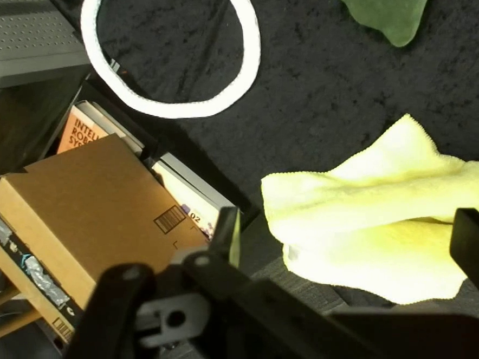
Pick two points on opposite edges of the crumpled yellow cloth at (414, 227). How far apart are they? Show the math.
Real span ≈ 12.9 cm
Opposite edges: (376, 140), (446, 298)
Span in pixels = sqrt((446 - 376)^2 + (298 - 140)^2) = 173 px
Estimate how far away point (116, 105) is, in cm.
94.6
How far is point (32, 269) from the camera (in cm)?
71.3
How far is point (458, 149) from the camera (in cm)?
29.5
